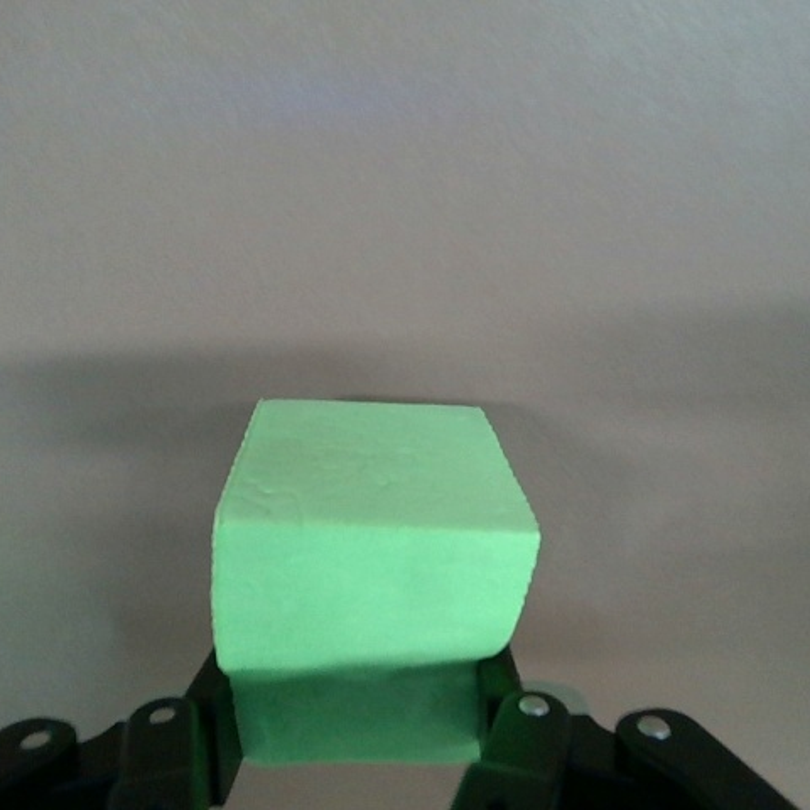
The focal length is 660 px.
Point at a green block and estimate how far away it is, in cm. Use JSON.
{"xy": [377, 535], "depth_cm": 12.1}
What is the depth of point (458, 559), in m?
0.124
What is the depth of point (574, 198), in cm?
16.7
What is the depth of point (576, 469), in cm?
18.9
